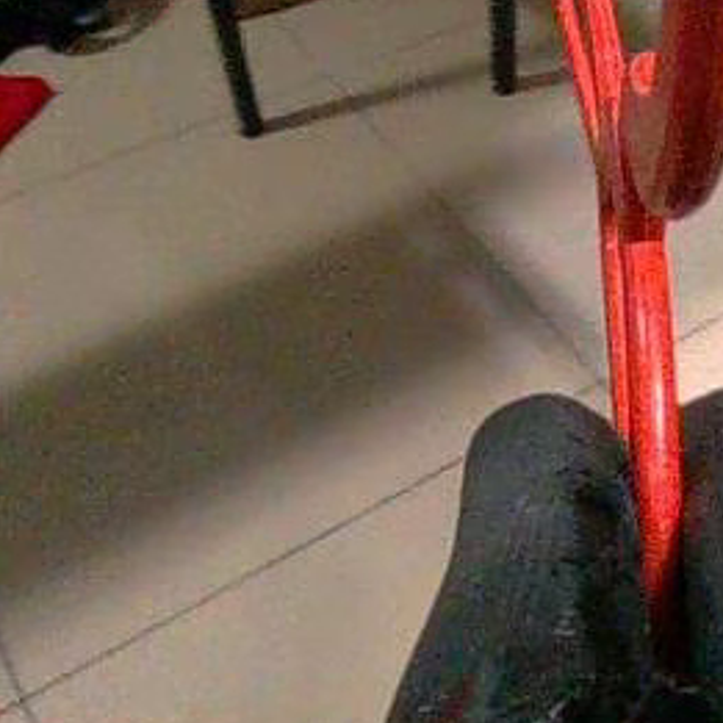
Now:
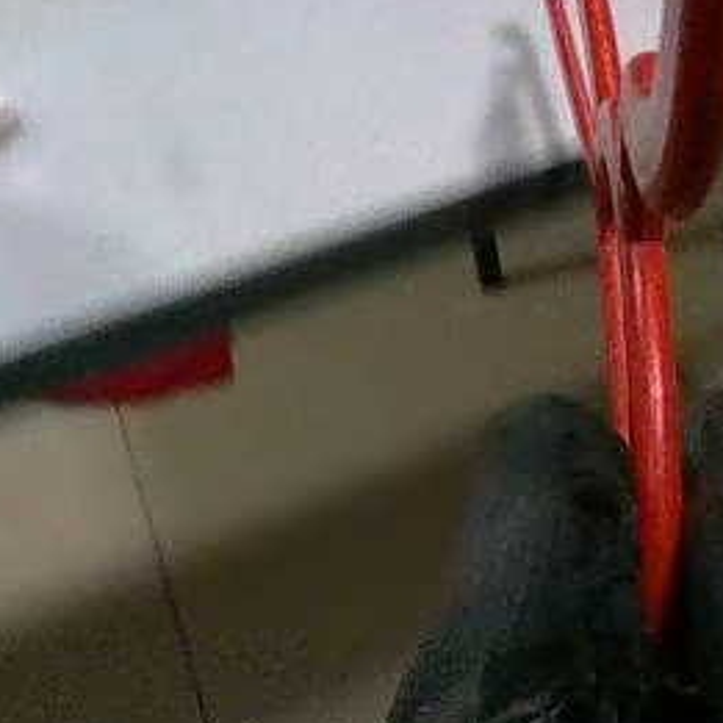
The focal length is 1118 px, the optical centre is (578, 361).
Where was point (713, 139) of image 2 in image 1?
on the gripper
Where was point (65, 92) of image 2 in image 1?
out of view
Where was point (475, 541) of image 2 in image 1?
on the gripper
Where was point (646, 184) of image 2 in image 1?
on the gripper
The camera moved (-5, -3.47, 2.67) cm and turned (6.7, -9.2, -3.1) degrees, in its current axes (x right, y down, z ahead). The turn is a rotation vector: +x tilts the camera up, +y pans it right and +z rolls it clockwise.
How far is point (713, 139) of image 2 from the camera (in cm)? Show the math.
Match in image 1: it moves with the camera, so can't triangulate
Depth: about 6.6 cm
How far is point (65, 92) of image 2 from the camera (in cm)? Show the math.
Match in image 1: out of view, so can't triangulate
Depth: about 27.4 cm
